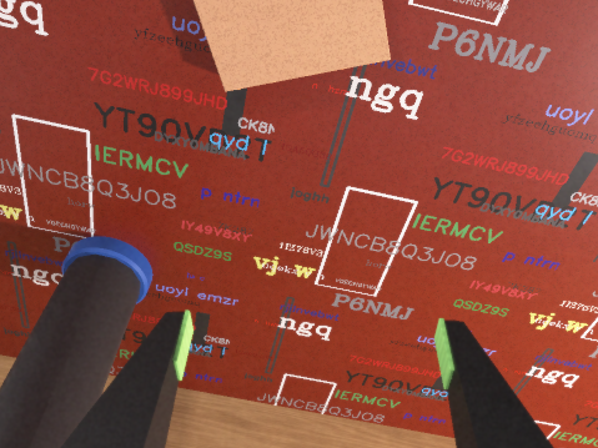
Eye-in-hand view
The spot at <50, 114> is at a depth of 463 mm.
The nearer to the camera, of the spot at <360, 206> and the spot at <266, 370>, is the spot at <360, 206>.
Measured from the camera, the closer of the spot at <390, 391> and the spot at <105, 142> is the spot at <105, 142>.
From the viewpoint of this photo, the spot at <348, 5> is 363 mm away.
